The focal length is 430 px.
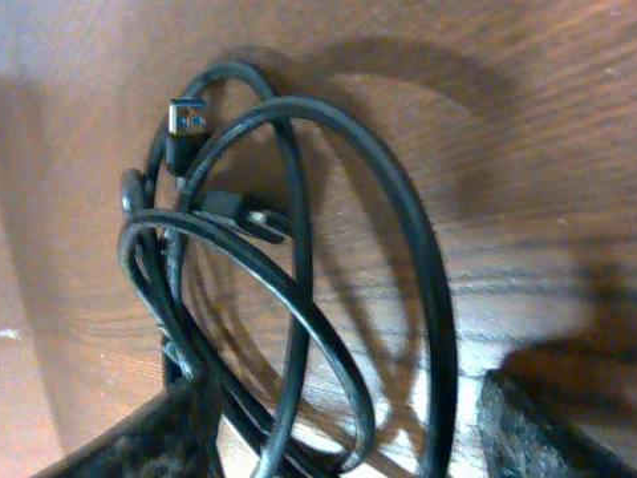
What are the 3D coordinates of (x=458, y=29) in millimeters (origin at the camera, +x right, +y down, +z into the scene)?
(30, -45, 89)

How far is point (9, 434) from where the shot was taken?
2.079 feet

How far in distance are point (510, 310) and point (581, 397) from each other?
2.2 cm

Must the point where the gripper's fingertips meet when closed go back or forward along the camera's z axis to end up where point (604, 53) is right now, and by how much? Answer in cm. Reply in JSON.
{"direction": "back", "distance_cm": 2.5}

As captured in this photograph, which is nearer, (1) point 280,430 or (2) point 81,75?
(1) point 280,430

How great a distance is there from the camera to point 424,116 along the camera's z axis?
0.100 m

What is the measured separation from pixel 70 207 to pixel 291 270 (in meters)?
0.308

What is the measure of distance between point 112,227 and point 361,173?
23.6 cm

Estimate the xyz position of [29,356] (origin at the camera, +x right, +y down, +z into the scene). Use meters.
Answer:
(-0.418, 0.171, 0.656)

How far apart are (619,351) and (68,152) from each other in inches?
15.18

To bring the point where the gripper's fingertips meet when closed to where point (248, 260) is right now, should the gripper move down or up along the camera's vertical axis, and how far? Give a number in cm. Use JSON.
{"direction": "up", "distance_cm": 2.9}

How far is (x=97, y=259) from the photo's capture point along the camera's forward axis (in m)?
0.347

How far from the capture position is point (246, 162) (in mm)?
159

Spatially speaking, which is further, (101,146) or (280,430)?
(101,146)

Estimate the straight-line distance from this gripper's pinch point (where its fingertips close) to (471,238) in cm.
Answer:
4.4

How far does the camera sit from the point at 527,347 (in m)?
0.090

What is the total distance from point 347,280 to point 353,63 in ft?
0.203

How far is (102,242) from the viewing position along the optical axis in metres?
0.325

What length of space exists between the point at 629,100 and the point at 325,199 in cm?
8.2

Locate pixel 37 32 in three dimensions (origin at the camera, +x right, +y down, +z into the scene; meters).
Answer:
(-0.221, -0.164, 0.356)

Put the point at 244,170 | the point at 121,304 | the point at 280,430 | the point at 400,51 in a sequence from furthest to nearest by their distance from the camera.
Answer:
the point at 121,304 > the point at 244,170 > the point at 280,430 > the point at 400,51

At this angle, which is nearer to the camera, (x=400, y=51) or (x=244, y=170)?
(x=400, y=51)

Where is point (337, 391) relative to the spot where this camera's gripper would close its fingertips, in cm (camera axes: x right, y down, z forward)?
(-0.1, 1.6, 5.0)

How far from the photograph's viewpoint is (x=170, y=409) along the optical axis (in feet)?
0.242

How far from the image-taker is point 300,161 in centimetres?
12.8

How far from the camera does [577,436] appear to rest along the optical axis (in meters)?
0.062

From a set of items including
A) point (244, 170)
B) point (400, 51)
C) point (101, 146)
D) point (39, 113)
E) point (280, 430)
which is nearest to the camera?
point (400, 51)
